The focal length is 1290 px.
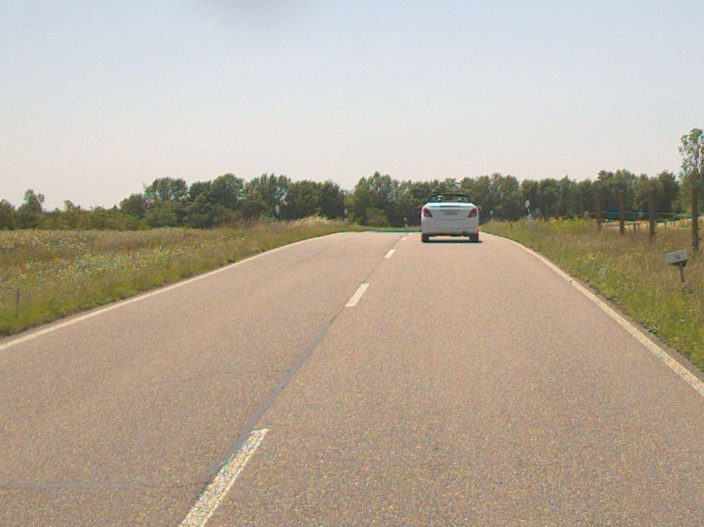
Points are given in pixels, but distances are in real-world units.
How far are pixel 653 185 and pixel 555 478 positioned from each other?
75.2 ft

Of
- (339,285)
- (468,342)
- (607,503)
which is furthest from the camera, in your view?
(339,285)

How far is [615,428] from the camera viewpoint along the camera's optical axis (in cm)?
784

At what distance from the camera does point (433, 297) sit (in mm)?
16778

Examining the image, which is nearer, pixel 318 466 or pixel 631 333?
pixel 318 466

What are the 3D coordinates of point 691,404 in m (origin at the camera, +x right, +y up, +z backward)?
(2.33, -0.93, -8.75)

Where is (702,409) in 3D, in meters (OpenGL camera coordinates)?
(2.36, -0.95, -8.58)

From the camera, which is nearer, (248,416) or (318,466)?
(318,466)

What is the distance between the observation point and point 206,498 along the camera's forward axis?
20.7 ft

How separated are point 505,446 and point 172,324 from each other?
723 centimetres

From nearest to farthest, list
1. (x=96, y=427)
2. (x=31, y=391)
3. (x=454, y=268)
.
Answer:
(x=96, y=427)
(x=31, y=391)
(x=454, y=268)

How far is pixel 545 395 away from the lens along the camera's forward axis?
912 centimetres

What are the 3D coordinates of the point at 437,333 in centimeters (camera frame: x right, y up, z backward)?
(84, -66, -1278)

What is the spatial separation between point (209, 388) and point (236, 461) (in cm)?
243

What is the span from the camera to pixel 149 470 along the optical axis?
22.7ft

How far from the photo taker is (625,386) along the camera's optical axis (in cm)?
944

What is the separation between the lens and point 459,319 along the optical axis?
45.8 feet

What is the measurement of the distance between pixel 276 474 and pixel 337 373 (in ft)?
11.7

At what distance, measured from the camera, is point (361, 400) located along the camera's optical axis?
8.88 m

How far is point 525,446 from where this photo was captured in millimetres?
7322

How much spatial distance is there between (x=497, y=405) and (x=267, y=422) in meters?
1.55

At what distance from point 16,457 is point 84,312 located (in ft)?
27.4

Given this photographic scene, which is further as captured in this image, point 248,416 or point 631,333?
point 631,333
